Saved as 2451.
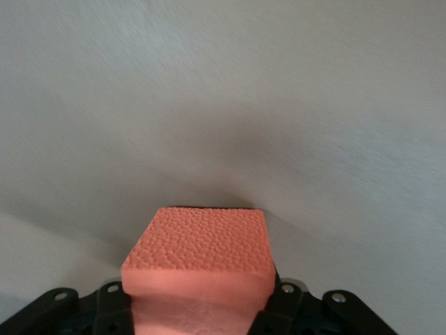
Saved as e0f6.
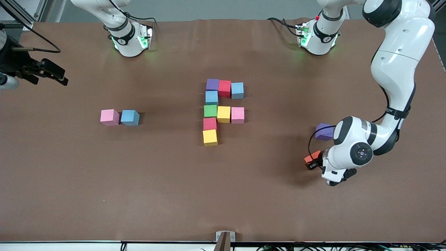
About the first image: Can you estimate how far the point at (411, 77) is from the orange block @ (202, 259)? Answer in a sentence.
It comes to 13.8cm.
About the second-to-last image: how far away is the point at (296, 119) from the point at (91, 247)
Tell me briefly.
15.1cm or so.
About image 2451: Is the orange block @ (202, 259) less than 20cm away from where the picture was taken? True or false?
True
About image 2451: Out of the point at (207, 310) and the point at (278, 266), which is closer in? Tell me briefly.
The point at (207, 310), I think.
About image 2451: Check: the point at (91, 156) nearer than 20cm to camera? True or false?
True
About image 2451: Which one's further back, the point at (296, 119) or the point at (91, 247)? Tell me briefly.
Farther: the point at (91, 247)
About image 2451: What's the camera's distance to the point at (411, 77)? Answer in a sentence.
It's about 13.9cm away.
